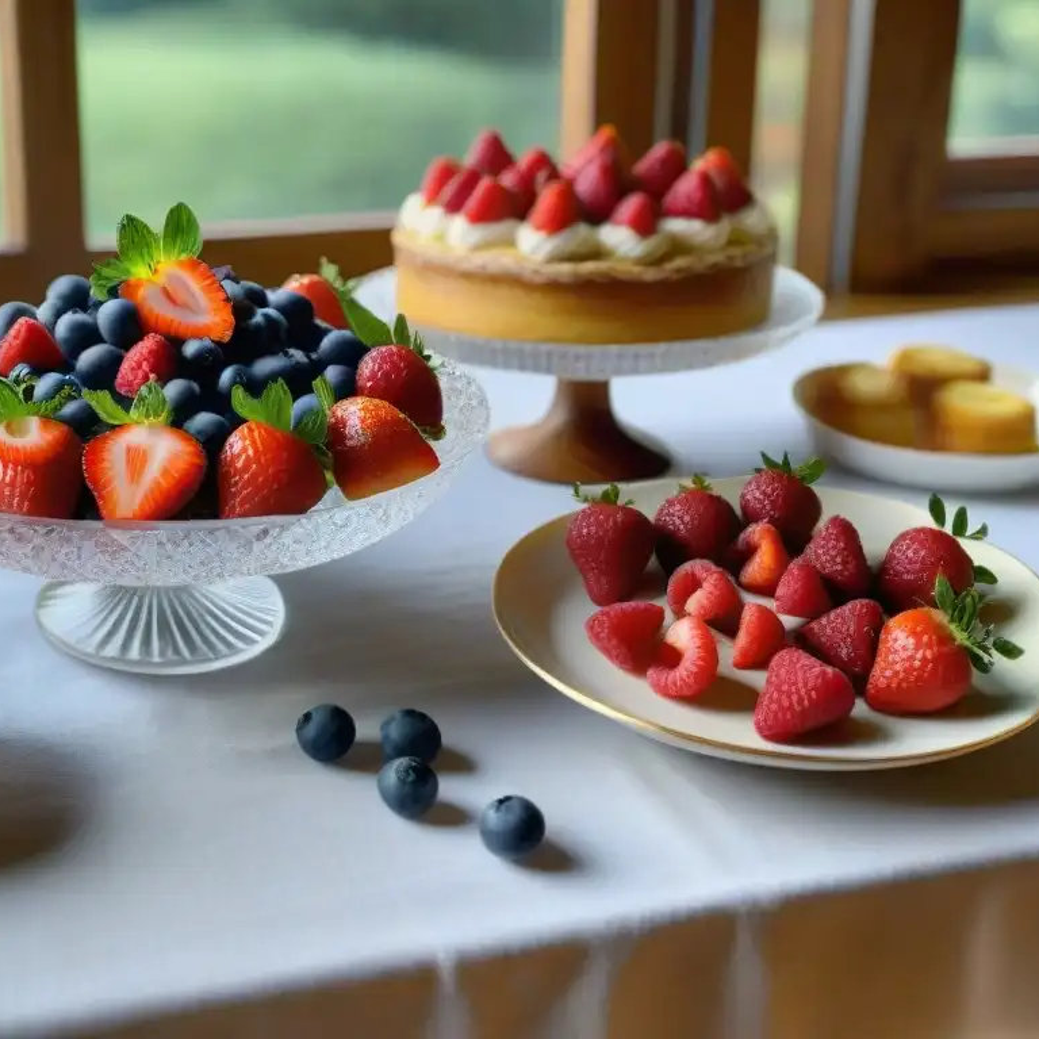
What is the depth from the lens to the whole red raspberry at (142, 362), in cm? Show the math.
Edge pixels: (117, 393), (173, 345)
Physical size parallel to the image plane ≈ 4.1 cm
Size in pixels = √((173 − 117)² + (393 − 345)²) = 74 px
Focal length ≈ 1520 px
Distance = focal length × physical size / size in pixels = 1520 × 4.1 / 74 = 84.2 cm
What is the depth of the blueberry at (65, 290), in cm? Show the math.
Edge pixels: (45, 293), (90, 293)
Physical size parallel to the image plane ≈ 2.7 cm
Size in pixels = 90 − 45 = 45 px
Distance = focal length × physical size / size in pixels = 1520 × 2.7 / 45 = 91.2 cm
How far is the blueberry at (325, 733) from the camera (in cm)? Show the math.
Edge pixels: (295, 732), (356, 732)
Physical size parallel to the image plane ≈ 3.1 cm
Size in pixels = 356 − 295 = 61 px
Distance = focal length × physical size / size in pixels = 1520 × 3.1 / 61 = 77.2 cm
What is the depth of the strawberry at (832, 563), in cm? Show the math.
Edge pixels: (816, 528), (867, 593)
Physical size parallel to the image plane ≈ 4.8 cm
Size in pixels = √((867 − 816)² + (593 − 528)²) = 83 px
Distance = focal length × physical size / size in pixels = 1520 × 4.8 / 83 = 87.9 cm
